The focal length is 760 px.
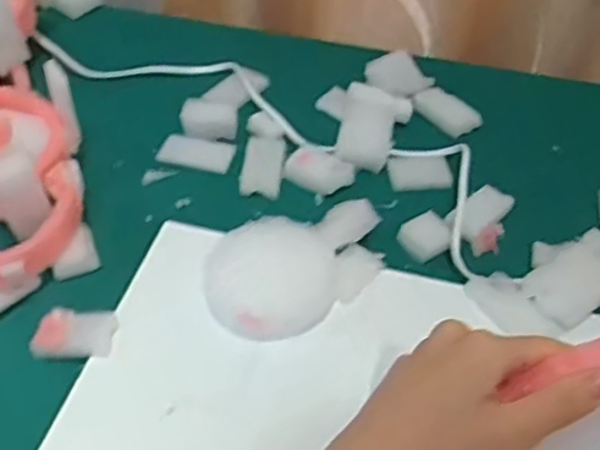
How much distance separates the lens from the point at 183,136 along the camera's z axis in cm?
58.7

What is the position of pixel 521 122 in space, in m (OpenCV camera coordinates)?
(0.183, -0.085, 0.627)

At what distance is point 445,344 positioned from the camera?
0.322 m

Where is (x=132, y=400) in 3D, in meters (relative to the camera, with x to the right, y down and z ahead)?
(-0.092, 0.097, 0.421)

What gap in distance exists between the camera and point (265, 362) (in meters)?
0.446

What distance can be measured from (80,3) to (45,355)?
0.391m

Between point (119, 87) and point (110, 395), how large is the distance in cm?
30.5

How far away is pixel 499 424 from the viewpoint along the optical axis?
29.4cm

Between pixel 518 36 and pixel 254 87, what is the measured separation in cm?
28.6

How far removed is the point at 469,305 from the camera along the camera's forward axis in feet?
1.569

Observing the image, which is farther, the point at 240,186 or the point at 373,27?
the point at 373,27

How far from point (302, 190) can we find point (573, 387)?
11.67 inches

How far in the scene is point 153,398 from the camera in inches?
16.64

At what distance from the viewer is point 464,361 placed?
310 millimetres

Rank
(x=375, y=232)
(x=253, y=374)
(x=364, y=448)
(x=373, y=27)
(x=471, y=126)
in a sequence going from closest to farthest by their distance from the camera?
(x=364, y=448) → (x=253, y=374) → (x=375, y=232) → (x=471, y=126) → (x=373, y=27)

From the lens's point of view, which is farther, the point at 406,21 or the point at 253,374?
the point at 406,21

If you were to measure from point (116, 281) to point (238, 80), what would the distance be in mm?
225

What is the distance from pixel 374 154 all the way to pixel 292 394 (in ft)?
0.704

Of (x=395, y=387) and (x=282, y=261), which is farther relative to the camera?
(x=282, y=261)

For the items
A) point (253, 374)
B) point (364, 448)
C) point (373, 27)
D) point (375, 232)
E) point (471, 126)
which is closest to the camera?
point (364, 448)

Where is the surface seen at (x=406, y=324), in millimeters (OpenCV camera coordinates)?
(66, 62, 471)

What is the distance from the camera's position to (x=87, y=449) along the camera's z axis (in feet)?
1.318

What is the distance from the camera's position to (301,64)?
66.2 cm
